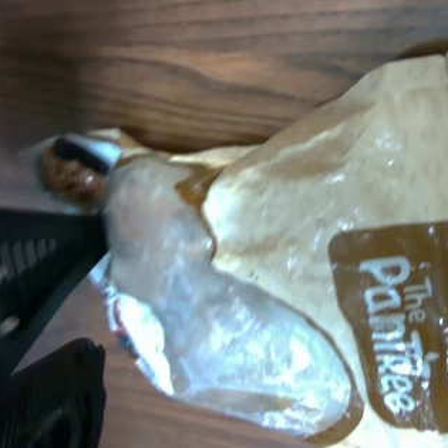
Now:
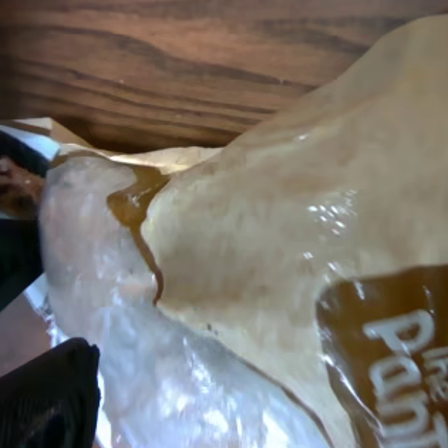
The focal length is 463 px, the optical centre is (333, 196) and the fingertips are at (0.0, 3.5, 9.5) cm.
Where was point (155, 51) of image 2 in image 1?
[200, 76]
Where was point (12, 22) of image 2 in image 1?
[82, 54]
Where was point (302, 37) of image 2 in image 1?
[313, 66]
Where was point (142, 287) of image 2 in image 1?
[201, 249]
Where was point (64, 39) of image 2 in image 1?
[126, 67]
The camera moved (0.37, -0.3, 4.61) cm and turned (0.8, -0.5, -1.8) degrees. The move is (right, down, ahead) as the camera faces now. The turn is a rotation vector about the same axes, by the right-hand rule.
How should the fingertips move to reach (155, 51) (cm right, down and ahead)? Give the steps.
Same point in image 1: (200, 76)
Lens distortion: small
With the camera's turn undone = (200, 76) rotated by (-0.8, 0.5, 1.8) degrees = (209, 79)
Parallax in x = 209 - 155 = 54 px
Pixels from centre = 209 - 333 = -124 px
Depth = (focal length * move right - pixels from centre * move ahead) / parallax = (463 * 0.37 - (-124) * 4.61) / 54 = (171.31 - (-571.64)) / 54 = 742.95 / 54 = 13.8 cm
Right of the camera = (x - centre x) * depth / focal length = (155 - 333) * 13.8 / 463 = -5.3 cm
Down from the camera = (y - centre y) * depth / focal length = (51 - 196) * 13.8 / 463 = -4.3 cm
Offset = (right, down, depth) - fingertips = (-5.3, -4.3, 13.8) - (0.0, 3.5, 9.5) = (-5.3, -7.8, 4.3) cm
Is that point where the fingertips would close? no
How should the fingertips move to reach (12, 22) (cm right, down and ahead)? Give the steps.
Same point in image 1: (82, 54)
Lens distortion: small
With the camera's turn undone = (82, 54) rotated by (-0.8, 0.5, 1.8) degrees = (93, 54)
Parallax in x = 93 - 12 = 81 px
Pixels from centre = 93 - 333 = -240 px
Depth = (focal length * move right - pixels from centre * move ahead) / parallax = (463 * 0.37 - (-240) * 4.61) / 81 = (171.31 - (-1106.4)) / 81 = 1277.71 / 81 = 15.8 cm
Right of the camera ~ -11.1 cm
Down from the camera ~ -6.1 cm
Offset = (right, down, depth) - fingertips = (-11.1, -6.1, 15.8) - (0.0, 3.5, 9.5) = (-11.1, -9.6, 6.3) cm
Is that point where the fingertips would close? no
